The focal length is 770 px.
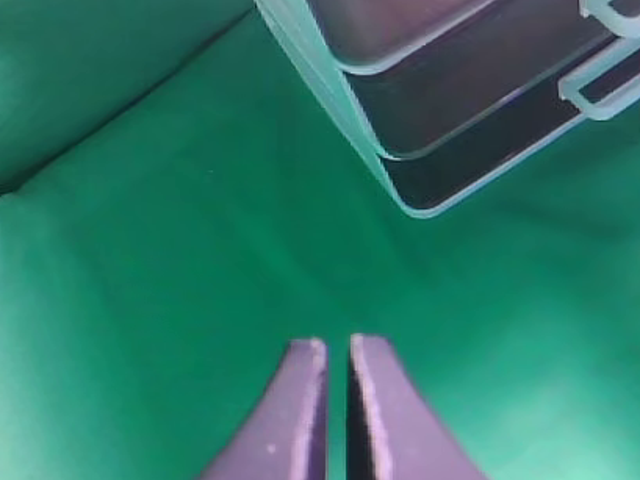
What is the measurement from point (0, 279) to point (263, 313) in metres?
0.212

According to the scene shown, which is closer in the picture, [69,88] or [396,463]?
[396,463]

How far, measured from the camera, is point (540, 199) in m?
0.504

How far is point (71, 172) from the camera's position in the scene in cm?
59.9

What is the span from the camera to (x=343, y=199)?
1.777 ft

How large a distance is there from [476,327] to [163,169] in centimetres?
27.0

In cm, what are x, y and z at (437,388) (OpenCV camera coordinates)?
(7.1, 9.0, 47.1)

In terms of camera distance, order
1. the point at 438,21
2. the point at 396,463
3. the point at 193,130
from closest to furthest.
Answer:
the point at 396,463, the point at 438,21, the point at 193,130

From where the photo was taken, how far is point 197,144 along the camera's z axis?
595 mm

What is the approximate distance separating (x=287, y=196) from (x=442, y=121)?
0.176 m

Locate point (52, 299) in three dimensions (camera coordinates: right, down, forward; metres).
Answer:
(-0.195, 0.043, 0.567)

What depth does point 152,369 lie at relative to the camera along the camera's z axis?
1.722ft

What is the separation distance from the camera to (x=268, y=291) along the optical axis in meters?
0.527

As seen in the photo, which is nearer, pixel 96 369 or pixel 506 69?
pixel 506 69

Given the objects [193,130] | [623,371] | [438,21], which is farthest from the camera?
[193,130]

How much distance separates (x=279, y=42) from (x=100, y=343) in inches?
10.01

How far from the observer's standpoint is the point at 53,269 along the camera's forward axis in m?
0.577

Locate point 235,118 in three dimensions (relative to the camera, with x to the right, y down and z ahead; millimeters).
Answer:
(-66, -96, 596)

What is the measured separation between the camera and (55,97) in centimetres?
54.0

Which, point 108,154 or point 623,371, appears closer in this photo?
point 623,371

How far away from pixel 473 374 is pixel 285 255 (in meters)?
0.152

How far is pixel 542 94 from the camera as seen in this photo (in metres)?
0.456

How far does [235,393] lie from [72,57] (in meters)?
0.251
